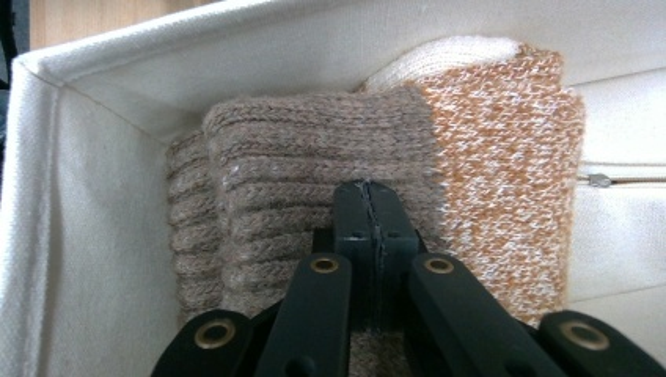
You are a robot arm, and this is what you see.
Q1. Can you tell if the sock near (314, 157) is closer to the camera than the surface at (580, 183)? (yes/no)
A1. Yes.

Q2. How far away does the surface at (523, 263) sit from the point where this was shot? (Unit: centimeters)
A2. 9.9cm.

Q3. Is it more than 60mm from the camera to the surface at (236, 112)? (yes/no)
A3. Yes.

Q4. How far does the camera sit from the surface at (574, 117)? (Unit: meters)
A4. 0.113m.

